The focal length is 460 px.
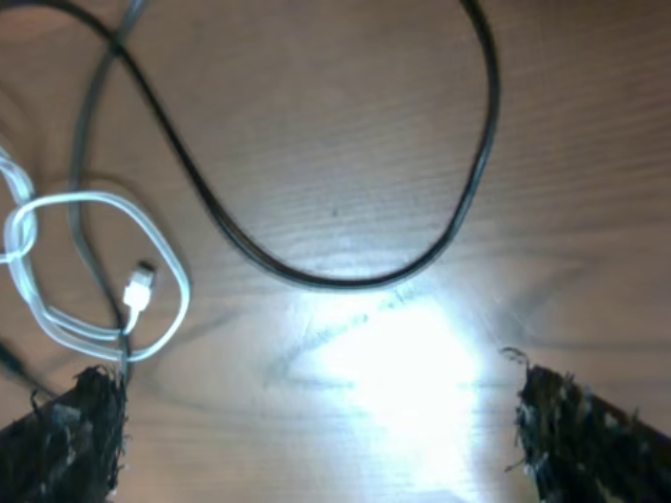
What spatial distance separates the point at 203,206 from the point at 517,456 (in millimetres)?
240

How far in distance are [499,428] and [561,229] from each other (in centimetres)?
12.5

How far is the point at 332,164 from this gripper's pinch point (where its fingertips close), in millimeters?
163

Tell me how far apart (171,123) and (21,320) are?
0.611 feet

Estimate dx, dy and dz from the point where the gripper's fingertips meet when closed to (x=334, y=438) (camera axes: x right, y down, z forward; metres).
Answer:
(0.005, 0.087, 0.201)

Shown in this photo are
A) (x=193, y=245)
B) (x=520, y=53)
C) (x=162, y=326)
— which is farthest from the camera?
(x=162, y=326)

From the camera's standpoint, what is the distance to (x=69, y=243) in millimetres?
276

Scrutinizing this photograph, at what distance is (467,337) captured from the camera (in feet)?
0.849

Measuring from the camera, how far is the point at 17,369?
0.320 meters

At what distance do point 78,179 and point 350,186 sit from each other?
6.36 inches

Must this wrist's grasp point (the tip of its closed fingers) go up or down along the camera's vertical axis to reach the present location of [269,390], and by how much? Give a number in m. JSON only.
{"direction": "down", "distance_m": 0.056}

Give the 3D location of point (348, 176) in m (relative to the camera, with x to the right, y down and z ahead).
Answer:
(0.007, -0.039, 0.238)

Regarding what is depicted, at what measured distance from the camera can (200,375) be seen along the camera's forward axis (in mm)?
296

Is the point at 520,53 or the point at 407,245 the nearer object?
the point at 520,53

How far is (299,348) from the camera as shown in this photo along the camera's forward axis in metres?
0.277

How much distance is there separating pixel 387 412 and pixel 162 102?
22.4cm

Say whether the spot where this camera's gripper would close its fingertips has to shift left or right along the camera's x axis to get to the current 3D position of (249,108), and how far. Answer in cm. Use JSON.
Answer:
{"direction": "left", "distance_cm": 3.9}

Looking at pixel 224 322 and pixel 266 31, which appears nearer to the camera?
pixel 266 31

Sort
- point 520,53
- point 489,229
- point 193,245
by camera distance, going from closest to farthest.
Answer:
point 520,53 < point 489,229 < point 193,245

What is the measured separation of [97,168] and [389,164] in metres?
0.168

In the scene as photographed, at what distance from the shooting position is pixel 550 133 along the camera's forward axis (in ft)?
0.714

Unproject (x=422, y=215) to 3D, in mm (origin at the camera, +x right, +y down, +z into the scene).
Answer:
(45, -19, 239)

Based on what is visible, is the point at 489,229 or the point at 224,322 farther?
the point at 224,322

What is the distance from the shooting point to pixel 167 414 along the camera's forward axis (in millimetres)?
312

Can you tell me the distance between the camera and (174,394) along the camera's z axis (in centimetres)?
30.5

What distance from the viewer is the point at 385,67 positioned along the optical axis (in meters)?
0.217

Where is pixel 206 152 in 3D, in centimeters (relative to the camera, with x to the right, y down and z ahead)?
(-7.1, -5.4, 24.4)
